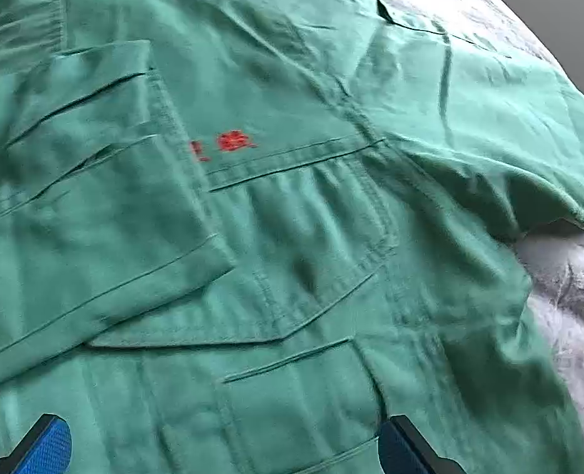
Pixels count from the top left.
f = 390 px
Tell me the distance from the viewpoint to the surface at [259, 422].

12.5 centimetres

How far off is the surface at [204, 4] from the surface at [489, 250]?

22.6 centimetres

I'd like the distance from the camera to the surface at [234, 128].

17.7 centimetres

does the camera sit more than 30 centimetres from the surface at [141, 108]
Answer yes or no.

no

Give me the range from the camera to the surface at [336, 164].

18.4 centimetres

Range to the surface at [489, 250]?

19.2 centimetres

